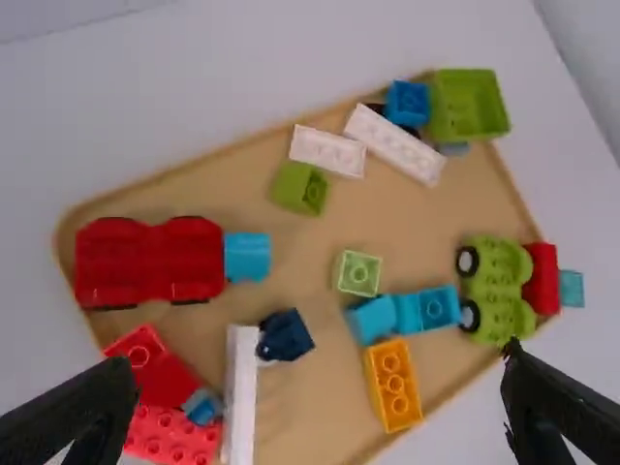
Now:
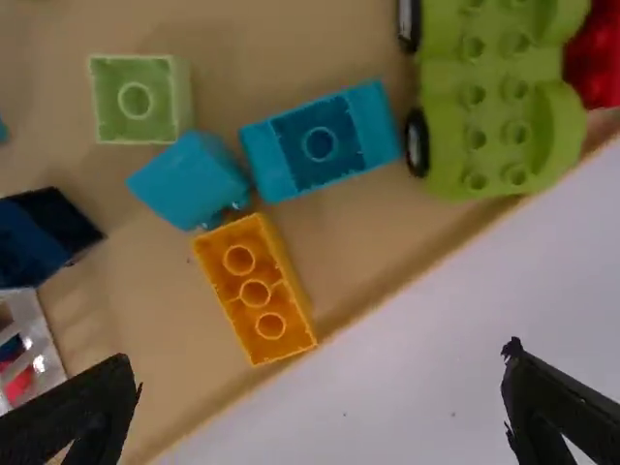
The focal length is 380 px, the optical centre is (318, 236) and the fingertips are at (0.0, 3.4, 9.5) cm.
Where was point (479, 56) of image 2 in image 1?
[494, 283]
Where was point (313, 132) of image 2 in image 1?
[432, 302]
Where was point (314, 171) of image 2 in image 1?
[429, 322]
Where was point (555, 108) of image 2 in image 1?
[523, 309]
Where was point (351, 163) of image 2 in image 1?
[445, 320]
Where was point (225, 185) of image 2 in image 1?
[391, 322]
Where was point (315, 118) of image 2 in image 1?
[433, 296]
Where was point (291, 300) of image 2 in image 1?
[413, 390]
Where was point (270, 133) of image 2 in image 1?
[416, 299]
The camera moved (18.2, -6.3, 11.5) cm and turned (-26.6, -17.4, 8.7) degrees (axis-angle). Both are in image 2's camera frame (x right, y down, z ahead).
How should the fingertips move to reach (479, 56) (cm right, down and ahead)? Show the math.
In image 1: (494, 283)
Lens distortion: small
With the camera's turn undone = (494, 283) rotated by (26.6, 17.4, -8.7) degrees = (680, 41)
Shift in x = 680 − 479 = 201 px
Pixels from centre = 680 − 318 = 362 px
Depth = (focal length × move right − pixels from centre × move ahead) ÷ shift = (380 × 18.2 − 362 × 11.5) ÷ 201 = (6916 − 4163) ÷ 201 = 2753 ÷ 201 = 13.7 cm
Right of the camera = (x − centre x) × depth ÷ focal length = (479 − 318) × 13.7 ÷ 380 = 5.8 cm
Down from the camera = (y − centre y) × depth ÷ focal length = (56 − 236) × 13.7 ÷ 380 = -6.5 cm
From the fingertips = (right, down, depth) − fingertips = (5.8, -6.5, 13.7) − (0.0, 3.4, 9.5) = (5.8, -9.9, 4.2) cm
Between the fingers? no
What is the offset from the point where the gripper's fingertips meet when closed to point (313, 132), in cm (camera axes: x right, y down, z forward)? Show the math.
In image 1: (432, 302)
Lens distortion: small
With the camera's turn undone = (432, 302) rotated by (26.6, 17.4, -8.7) degrees = (582, 84)
Shift in x = 582 − 313 = 269 px
Pixels from centre = 582 − 318 = 264 px
Depth = (focal length × move right − pixels from centre × move ahead) ÷ shift = (380 × 18.2 − 264 × 11.5) ÷ 269 = (6916 − 3036) ÷ 269 = 3880 ÷ 269 = 14.4 cm
Right of the camera = (x − centre x) × depth ÷ focal length = (313 − 318) × 14.4 ÷ 380 = -0.2 cm
Down from the camera = (y − centre y) × depth ÷ focal length = (132 − 236) × 14.4 ÷ 380 = -3.9 cm
From the fingertips = (right, down, depth) − fingertips = (-0.2, -3.9, 14.4) − (0.0, 3.4, 9.5) = (-0.2, -7.3, 4.9) cm
Between the fingers? no
